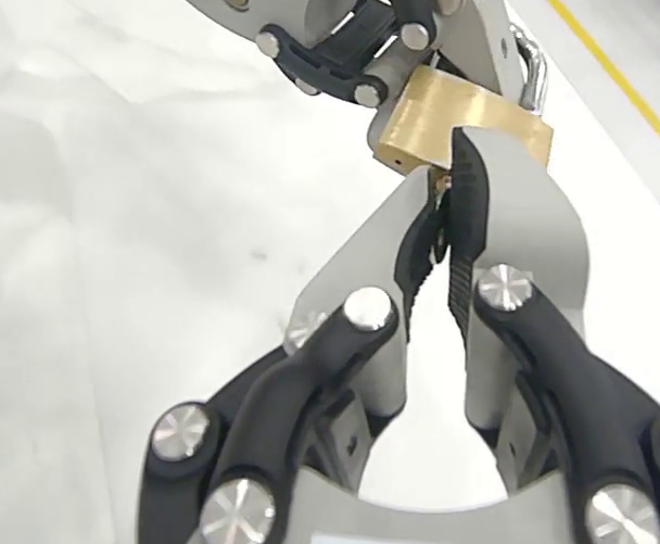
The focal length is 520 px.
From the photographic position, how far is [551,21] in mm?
1816

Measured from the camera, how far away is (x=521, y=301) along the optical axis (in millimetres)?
82

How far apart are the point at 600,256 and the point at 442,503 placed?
204mm

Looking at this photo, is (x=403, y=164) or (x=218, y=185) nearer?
(x=403, y=164)

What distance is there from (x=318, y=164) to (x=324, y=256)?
2.32 inches

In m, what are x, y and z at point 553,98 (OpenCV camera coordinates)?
(0.194, -0.147, 0.408)

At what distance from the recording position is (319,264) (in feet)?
0.927

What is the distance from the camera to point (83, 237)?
0.256m

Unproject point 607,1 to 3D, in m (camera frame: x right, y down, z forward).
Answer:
(1.290, -1.236, 2.055)

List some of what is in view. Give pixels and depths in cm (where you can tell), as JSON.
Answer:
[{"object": "key", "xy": [439, 179]}, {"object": "brass lock", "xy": [436, 113], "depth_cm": 13.3}]

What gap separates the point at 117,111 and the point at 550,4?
2.139 metres

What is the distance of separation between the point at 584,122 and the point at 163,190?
0.344 meters

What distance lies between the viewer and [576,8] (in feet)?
6.326

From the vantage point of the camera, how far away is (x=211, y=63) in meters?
0.312

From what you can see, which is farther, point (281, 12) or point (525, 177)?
point (281, 12)

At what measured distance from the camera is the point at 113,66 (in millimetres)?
293

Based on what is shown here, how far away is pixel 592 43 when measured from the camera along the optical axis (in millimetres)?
1847

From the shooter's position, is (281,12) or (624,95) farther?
(624,95)
